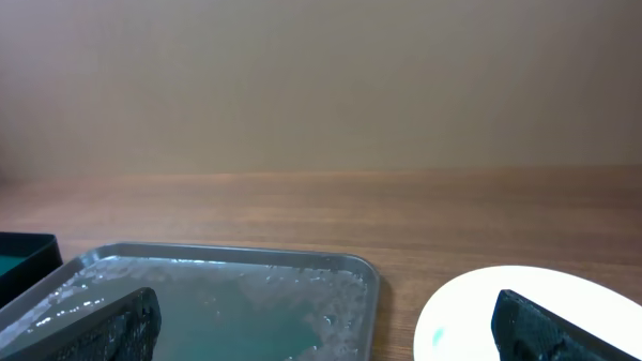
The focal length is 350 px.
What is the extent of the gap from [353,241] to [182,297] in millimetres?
208

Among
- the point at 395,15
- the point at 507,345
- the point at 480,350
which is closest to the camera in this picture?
the point at 507,345

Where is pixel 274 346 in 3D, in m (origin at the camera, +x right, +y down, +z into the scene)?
(-0.041, 0.147, 0.309)

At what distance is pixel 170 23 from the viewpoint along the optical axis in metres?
0.587

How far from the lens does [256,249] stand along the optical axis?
426 millimetres

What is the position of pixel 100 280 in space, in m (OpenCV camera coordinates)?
(-0.274, 0.123, 0.432)

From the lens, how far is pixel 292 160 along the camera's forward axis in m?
0.654

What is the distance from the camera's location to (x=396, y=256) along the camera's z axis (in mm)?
402

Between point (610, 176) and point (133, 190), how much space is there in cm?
82.1

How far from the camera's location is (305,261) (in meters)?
0.403

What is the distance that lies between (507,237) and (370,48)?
0.331 m

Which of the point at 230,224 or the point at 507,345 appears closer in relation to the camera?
the point at 507,345

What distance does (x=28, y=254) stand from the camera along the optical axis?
1.617ft

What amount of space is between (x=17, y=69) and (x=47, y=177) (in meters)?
0.253

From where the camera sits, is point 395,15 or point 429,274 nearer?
point 429,274

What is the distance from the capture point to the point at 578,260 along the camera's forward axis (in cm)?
35.6

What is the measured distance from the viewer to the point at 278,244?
0.457 m

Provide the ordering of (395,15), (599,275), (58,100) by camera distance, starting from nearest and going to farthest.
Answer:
(599,275)
(395,15)
(58,100)

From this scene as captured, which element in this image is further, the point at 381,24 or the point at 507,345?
the point at 381,24

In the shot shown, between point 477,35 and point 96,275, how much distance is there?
608 millimetres

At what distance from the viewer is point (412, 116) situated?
564 mm

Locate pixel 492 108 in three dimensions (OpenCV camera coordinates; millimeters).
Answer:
(266, -111, 530)

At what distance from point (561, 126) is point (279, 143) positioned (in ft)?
1.509
